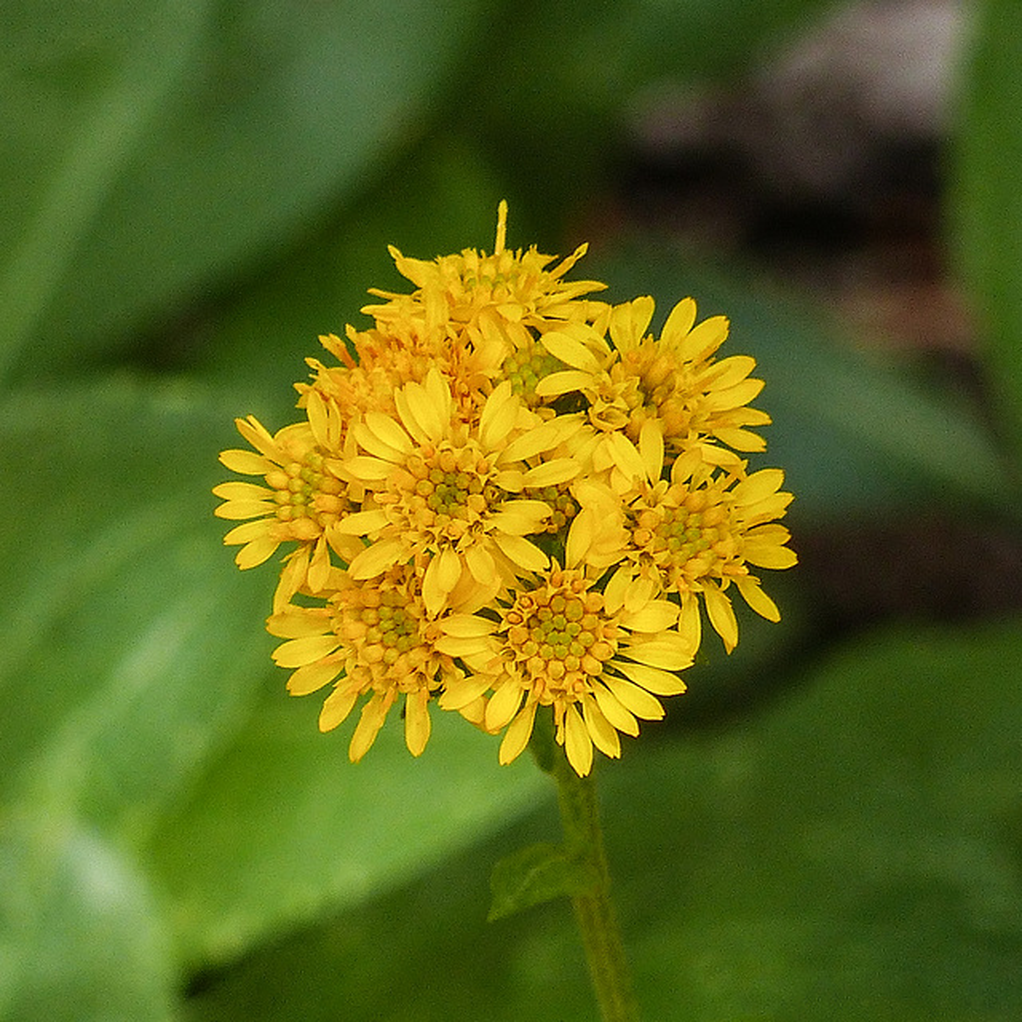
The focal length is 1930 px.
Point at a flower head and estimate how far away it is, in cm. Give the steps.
Location: (572, 661)
Opposite edges: (447, 690), (690, 649)
Span in the image = sqrt((690 - 447)**2 + (690 - 649)**2) = 246 px
Actual span ~ 1.6 cm
Depth = focal length * actual span / span in the image = 1930 * 1.6 / 246 = 12.6 cm
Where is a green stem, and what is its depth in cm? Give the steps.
Location: (598, 898)
Opposite edges: (562, 751), (620, 1019)
Span in the image = sqrt((620 - 562)**2 + (1019 - 751)**2) = 274 px
Actual span ~ 1.9 cm
Depth = focal length * actual span / span in the image = 1930 * 1.9 / 274 = 13.4 cm
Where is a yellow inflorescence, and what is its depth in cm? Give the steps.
Location: (511, 505)
Opposite edges: (243, 567), (760, 443)
Span in the image = sqrt((760 - 243)**2 + (567 - 443)**2) = 532 px
Actual span ~ 3.4 cm
Depth = focal length * actual span / span in the image = 1930 * 3.4 / 532 = 12.3 cm
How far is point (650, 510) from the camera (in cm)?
12.3
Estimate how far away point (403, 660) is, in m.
0.122
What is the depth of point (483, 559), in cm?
12.0
